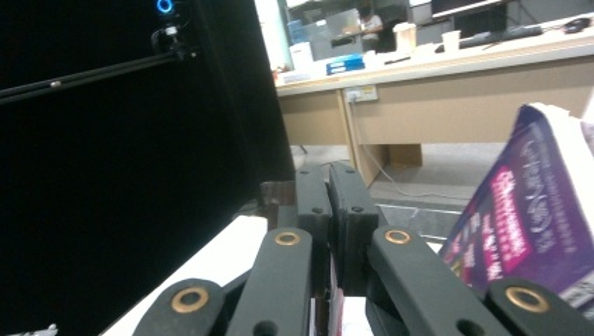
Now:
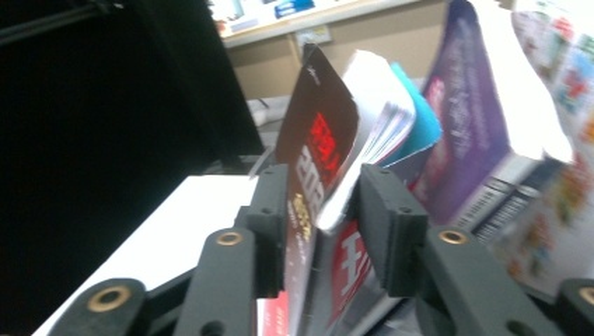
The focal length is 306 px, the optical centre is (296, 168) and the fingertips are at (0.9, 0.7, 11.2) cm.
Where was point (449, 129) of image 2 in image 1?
[528, 226]
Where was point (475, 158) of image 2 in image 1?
[560, 258]
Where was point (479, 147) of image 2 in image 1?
[563, 248]
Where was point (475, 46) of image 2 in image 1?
[550, 152]
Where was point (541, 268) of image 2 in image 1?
out of view
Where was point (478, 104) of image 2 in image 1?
[559, 208]
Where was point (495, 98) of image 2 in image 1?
[578, 209]
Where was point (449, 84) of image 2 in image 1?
[523, 181]
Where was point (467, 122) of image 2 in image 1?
[546, 220]
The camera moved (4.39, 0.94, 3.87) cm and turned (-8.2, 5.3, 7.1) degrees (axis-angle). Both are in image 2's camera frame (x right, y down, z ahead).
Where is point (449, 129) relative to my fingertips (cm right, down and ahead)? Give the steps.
In image 1: (528, 226)
Lens distortion: small
Corrected for the turn = (528, 226) rotated by (8.2, -5.3, -7.1) degrees = (487, 154)
Parallax in x = 487 - 449 = 38 px
Pixels from centre = 487 - 296 = 191 px
Depth = (focal length * move right - pixels from centre * move ahead) / parallax = (306 * 4.39 - 191 * 3.87) / 38 = (1343.34 - 739.17) / 38 = 604.17 / 38 = 15.9 cm
Right of the camera = (x - centre x) * depth / focal length = (449 - 296) * 15.9 / 306 = 8.0 cm
Down from the camera = (y - centre y) * depth / focal length = (129 - 168) * 15.9 / 306 = -2.0 cm
Offset = (right, down, depth) - fingertips = (8.0, -2.0, 15.9) - (0.9, 0.7, 11.2) = (7.1, -2.7, 4.7) cm
Would closing now pinch that exact spot? no
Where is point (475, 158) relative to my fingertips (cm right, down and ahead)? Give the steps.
In image 1: (560, 258)
Lens distortion: small
Corrected for the turn = (560, 258) rotated by (8.2, -5.3, -7.1) degrees = (515, 179)
Parallax in x = 515 - 475 = 40 px
Pixels from centre = 515 - 296 = 219 px
Depth = (focal length * move right - pixels from centre * move ahead) / parallax = (306 * 4.39 - 219 * 3.87) / 40 = (1343.34 - 847.53) / 40 = 495.81 / 40 = 12.4 cm
Right of the camera = (x - centre x) * depth / focal length = (475 - 296) * 12.4 / 306 = 7.3 cm
Down from the camera = (y - centre y) * depth / focal length = (158 - 168) * 12.4 / 306 = -0.4 cm
Offset = (right, down, depth) - fingertips = (7.3, -0.4, 12.4) - (0.9, 0.7, 11.2) = (6.4, -1.1, 1.2) cm
Would closing now pinch that exact spot? no
